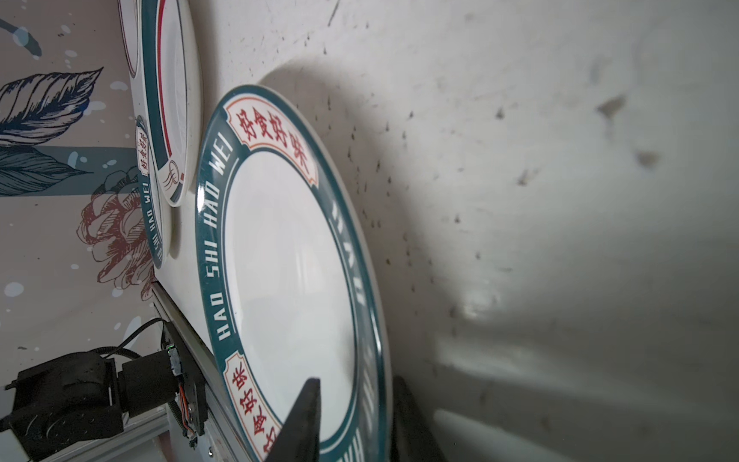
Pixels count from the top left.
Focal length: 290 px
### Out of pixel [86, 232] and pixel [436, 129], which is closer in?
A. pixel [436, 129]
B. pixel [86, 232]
A. pixel [436, 129]

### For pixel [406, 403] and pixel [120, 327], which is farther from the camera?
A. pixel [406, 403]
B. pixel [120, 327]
B. pixel [120, 327]

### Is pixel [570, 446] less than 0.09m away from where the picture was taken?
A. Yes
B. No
A. Yes

